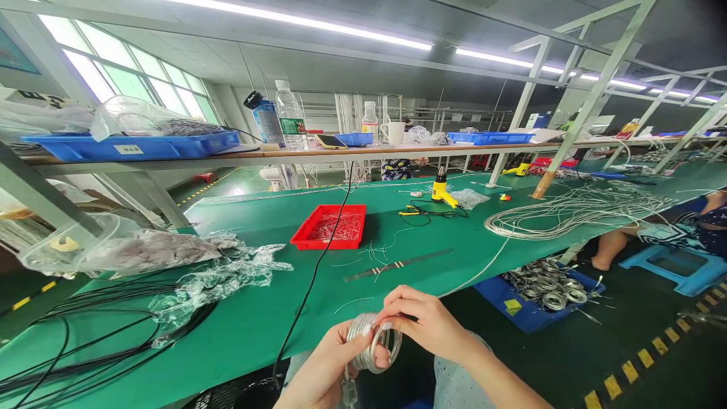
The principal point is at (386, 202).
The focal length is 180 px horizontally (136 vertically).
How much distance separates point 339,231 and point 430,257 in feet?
1.335

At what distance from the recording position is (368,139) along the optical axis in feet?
2.219

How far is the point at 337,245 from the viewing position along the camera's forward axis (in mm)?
677

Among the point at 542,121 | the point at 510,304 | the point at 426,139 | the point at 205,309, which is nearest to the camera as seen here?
the point at 205,309

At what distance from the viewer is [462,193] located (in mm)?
1256

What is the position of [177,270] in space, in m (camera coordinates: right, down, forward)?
(-0.674, 0.289, 0.589)

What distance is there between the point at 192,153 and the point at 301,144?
0.799ft

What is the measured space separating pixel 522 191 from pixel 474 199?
0.503 meters

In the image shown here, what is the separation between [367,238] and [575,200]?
1.419 meters

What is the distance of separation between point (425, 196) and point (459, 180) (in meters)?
0.500

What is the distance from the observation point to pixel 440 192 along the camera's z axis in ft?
3.671

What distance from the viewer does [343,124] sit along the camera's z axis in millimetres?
2303

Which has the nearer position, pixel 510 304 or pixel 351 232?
pixel 351 232

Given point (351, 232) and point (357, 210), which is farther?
point (357, 210)

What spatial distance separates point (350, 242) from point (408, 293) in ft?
1.524

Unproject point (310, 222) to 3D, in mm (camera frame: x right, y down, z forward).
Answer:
(-326, 113, 795)

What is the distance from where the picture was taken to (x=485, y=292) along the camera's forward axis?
3.853 feet

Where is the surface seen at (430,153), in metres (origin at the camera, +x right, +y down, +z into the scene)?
(0.401, -0.582, 1.634)

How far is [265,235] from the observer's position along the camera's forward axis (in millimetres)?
1095

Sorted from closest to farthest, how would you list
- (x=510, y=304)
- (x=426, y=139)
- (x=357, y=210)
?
(x=426, y=139), (x=357, y=210), (x=510, y=304)

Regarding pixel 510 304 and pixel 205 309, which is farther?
pixel 510 304

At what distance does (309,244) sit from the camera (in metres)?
0.667

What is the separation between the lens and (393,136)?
861 millimetres
